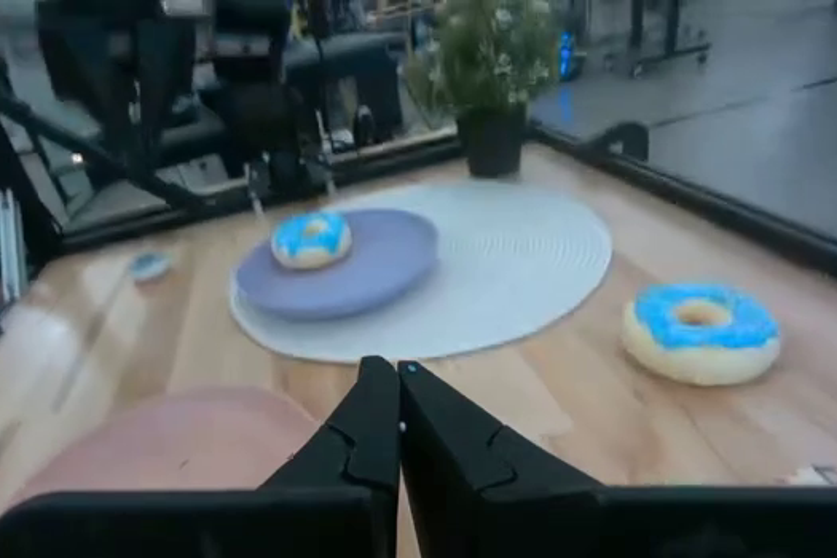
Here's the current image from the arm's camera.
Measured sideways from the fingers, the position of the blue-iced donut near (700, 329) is 20 cm right.
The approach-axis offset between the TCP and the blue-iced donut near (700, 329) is 18 cm.
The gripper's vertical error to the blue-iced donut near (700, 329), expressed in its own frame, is 7 cm down.
